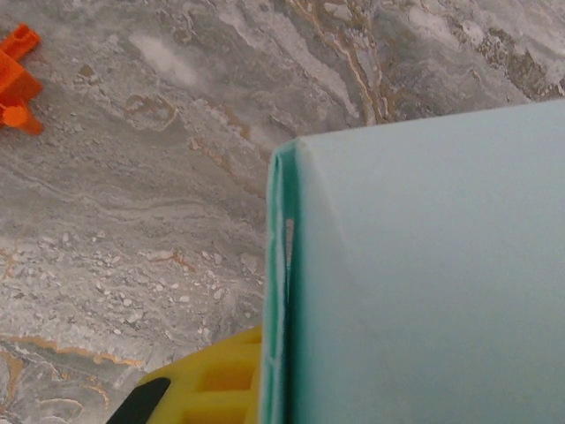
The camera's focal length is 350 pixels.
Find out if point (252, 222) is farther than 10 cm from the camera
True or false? True
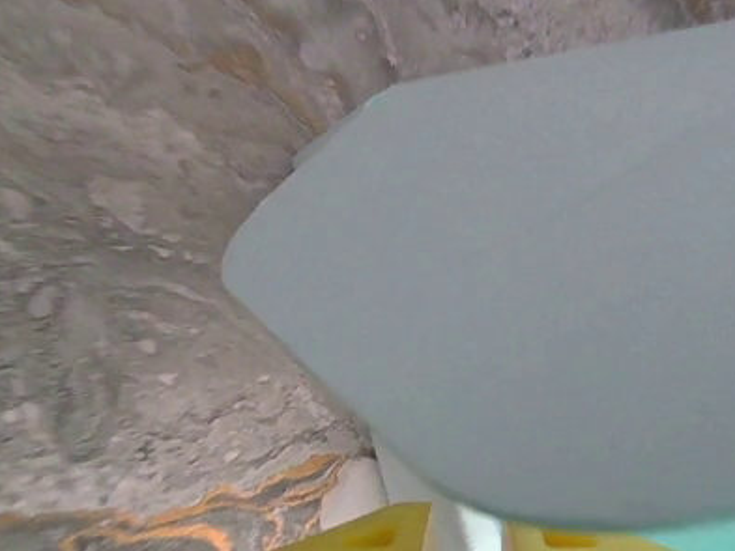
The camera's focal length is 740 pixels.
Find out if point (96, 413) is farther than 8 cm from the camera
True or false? True
